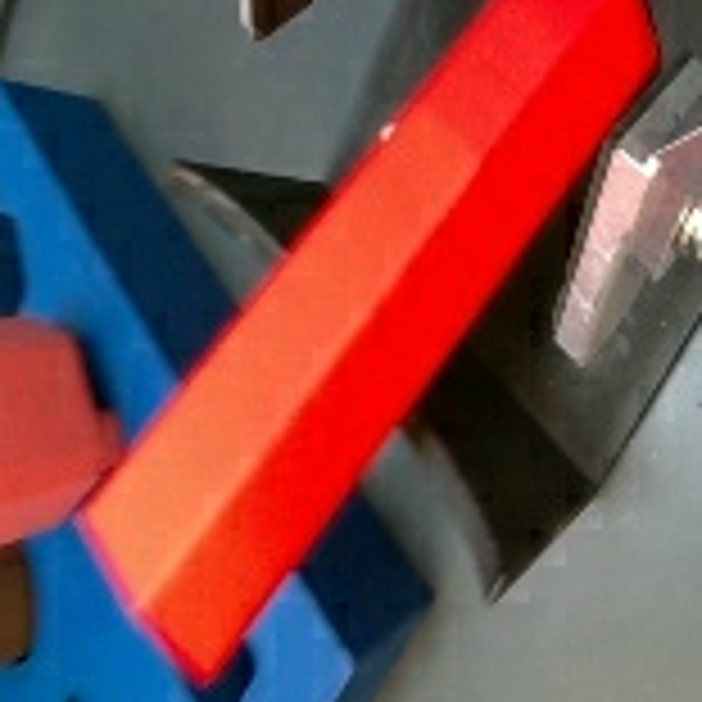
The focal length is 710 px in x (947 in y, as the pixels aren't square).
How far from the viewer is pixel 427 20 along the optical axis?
8.72 inches

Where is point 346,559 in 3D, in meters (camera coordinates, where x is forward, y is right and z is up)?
(0.227, -0.001, -0.049)

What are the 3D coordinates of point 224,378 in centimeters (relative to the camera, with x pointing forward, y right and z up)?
(14.7, -2.6, -0.4)

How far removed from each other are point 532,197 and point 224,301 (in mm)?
151

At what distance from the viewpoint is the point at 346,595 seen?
21.7 cm

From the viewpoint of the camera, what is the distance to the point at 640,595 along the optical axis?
0.664ft

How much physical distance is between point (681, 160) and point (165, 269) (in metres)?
0.208

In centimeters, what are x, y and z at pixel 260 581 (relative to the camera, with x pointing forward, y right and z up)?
(14.6, -1.8, -3.5)

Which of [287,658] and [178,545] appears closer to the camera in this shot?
[178,545]

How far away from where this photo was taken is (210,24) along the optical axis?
0.283 metres

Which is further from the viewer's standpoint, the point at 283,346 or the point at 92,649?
the point at 92,649

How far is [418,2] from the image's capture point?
0.223m

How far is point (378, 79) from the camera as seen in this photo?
233 mm

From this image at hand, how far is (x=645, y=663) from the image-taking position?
8.00 inches

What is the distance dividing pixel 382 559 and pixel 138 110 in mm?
183

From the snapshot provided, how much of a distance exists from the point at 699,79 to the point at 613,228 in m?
0.021

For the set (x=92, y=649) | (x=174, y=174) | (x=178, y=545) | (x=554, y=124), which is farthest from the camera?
(x=92, y=649)

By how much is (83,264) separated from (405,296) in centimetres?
15.5

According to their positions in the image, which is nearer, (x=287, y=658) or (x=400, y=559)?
(x=287, y=658)

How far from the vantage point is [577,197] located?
19.8 centimetres

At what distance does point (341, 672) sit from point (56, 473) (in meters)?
0.101

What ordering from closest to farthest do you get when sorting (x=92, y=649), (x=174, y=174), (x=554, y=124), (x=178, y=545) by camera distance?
1. (x=178, y=545)
2. (x=554, y=124)
3. (x=174, y=174)
4. (x=92, y=649)

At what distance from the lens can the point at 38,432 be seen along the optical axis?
0.225m
